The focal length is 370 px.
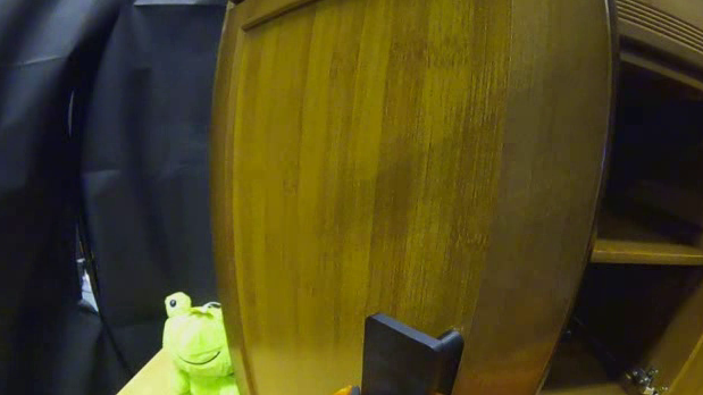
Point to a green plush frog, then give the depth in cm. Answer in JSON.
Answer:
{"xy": [199, 359], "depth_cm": 39.8}

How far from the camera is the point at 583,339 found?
1.610 feet

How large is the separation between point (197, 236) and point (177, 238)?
4.2 centimetres

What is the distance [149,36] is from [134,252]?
453mm

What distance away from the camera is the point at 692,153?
0.292 meters

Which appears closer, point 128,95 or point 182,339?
point 182,339

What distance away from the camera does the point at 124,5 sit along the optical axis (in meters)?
0.488

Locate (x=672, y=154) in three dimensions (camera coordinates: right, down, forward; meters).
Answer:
(0.410, -0.077, 0.332)

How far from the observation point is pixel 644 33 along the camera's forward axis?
20.3 centimetres

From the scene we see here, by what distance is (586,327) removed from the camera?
19.84 inches

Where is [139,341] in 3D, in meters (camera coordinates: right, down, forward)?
(-0.450, 0.320, 0.605)

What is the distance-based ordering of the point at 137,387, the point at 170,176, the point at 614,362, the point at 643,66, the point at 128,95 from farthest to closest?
the point at 170,176, the point at 128,95, the point at 137,387, the point at 614,362, the point at 643,66

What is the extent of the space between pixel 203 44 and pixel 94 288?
54.8 centimetres

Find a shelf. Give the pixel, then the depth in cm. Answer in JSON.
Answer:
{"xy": [643, 251], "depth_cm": 26.3}

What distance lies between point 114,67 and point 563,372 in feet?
3.049

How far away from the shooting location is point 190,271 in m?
0.670

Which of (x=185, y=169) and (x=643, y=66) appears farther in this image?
(x=185, y=169)

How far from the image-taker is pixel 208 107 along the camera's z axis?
2.018 ft

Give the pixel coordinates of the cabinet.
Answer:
(661, 20)

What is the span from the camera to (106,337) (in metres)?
0.558
